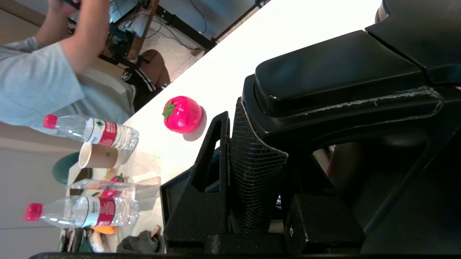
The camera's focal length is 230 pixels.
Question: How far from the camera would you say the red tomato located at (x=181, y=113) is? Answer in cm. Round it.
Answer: 44 cm

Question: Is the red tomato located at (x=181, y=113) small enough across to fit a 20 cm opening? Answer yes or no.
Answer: Yes

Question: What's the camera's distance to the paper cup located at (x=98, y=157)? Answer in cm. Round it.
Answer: 63 cm

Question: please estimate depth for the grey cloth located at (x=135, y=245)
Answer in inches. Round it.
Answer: 19 in

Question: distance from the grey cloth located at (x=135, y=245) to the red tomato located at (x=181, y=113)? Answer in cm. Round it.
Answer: 29 cm

